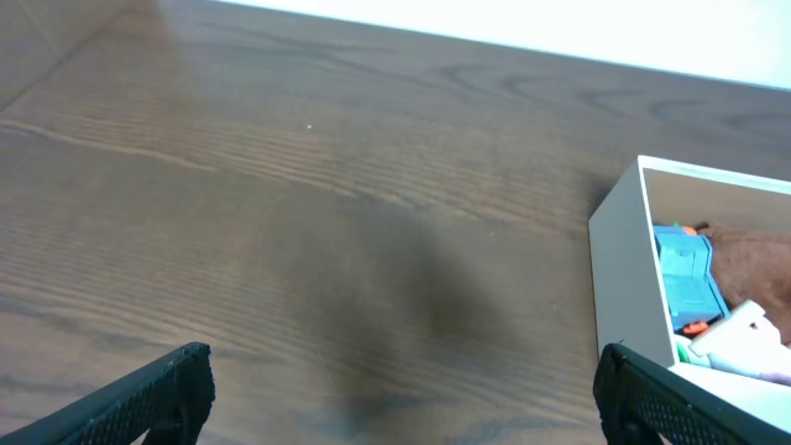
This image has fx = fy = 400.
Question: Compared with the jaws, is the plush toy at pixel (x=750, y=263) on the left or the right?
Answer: Right.

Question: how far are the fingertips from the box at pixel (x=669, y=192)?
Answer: 374 millimeters.

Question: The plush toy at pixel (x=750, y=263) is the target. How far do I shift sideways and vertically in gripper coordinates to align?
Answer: 286 millimeters right and 99 millimeters down.

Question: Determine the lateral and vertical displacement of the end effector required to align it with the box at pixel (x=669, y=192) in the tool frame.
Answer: 249 millimeters right and 63 millimeters down.

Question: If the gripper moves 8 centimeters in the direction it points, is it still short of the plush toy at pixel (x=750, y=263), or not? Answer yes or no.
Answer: Yes.

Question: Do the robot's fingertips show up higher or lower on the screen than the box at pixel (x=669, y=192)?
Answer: Lower.

